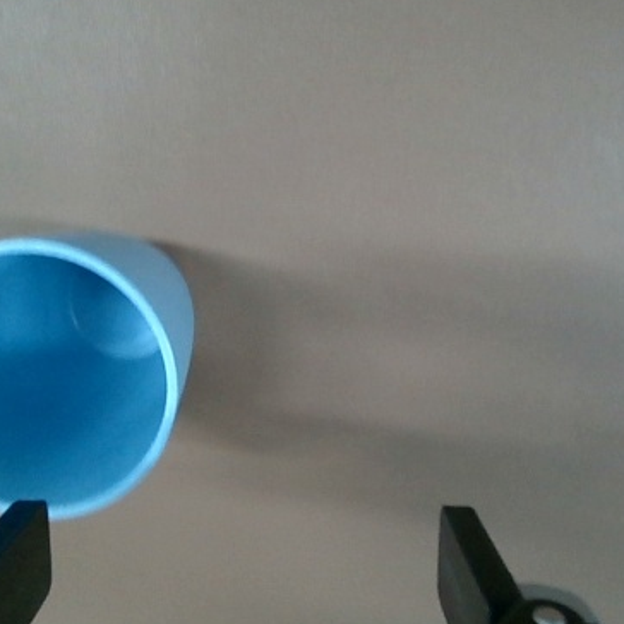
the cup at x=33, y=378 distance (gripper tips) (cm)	11.6
